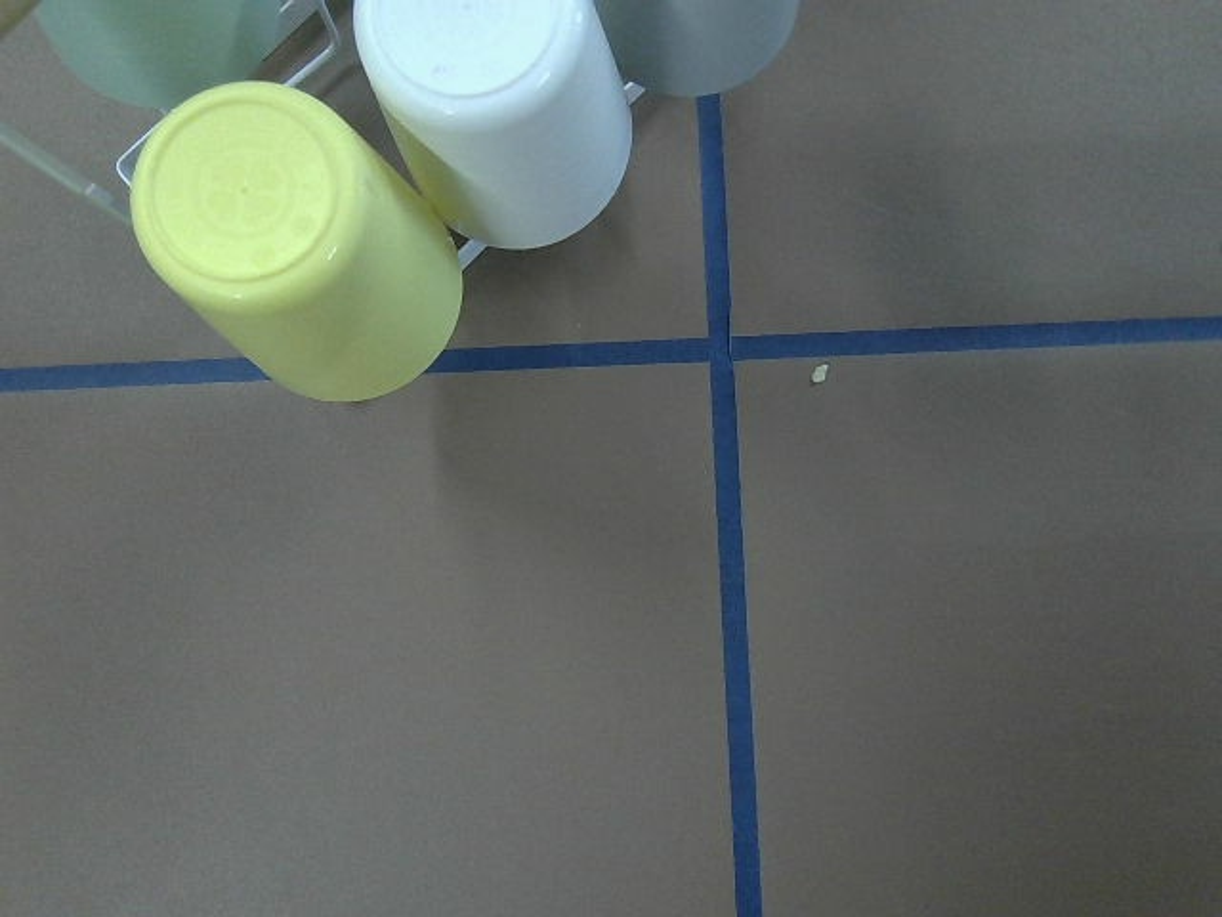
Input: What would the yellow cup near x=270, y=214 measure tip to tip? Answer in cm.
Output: 9.7 cm
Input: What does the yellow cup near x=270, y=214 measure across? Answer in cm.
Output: 5.9 cm
